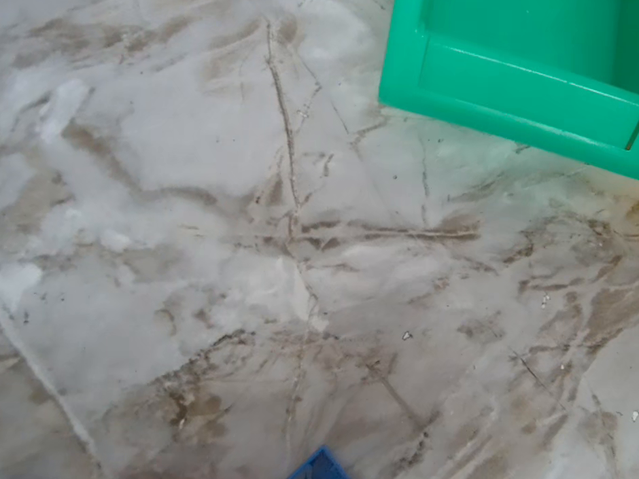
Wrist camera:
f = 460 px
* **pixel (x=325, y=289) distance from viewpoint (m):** 0.194
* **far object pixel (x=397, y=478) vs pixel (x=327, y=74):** pixel (x=327, y=74)
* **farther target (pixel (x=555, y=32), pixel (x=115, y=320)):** pixel (x=555, y=32)
